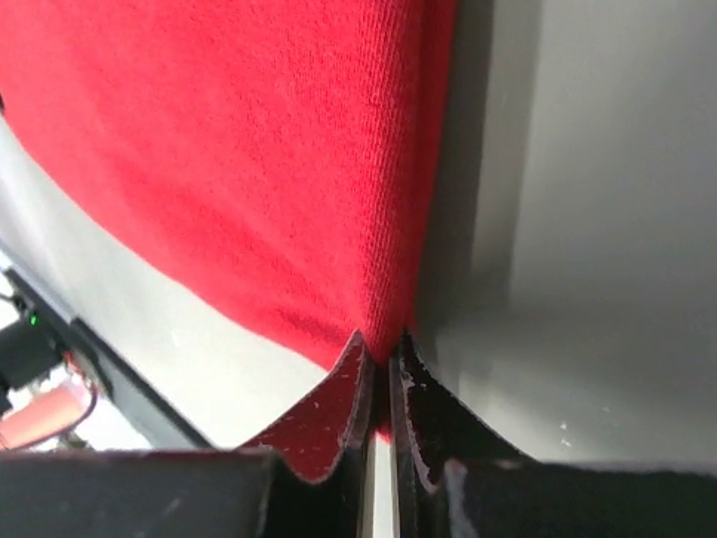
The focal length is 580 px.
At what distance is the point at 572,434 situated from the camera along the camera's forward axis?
0.126 metres

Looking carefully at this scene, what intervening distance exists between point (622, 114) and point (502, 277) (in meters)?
0.043

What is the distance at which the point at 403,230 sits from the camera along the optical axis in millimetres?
118

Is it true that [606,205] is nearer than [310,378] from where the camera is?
Yes

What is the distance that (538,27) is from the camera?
0.081 meters

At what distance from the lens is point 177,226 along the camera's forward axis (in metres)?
0.216

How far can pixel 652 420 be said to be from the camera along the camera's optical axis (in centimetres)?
10.6

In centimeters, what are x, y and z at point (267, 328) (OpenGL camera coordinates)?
(-3.1, -2.0, -20.3)

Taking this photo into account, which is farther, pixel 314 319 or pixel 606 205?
pixel 314 319

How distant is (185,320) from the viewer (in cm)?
29.5

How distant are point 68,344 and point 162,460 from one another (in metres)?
0.617

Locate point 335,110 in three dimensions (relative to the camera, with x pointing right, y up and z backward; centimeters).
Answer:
(-0.4, 3.1, -11.4)

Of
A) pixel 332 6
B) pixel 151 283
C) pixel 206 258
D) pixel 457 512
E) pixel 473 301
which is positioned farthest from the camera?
pixel 151 283

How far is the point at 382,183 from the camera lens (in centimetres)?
11.2

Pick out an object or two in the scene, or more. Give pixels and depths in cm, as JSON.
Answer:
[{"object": "cloth", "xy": [222, 95], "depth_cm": 14.7}]

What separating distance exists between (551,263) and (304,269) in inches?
3.07

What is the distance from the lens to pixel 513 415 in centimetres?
13.8
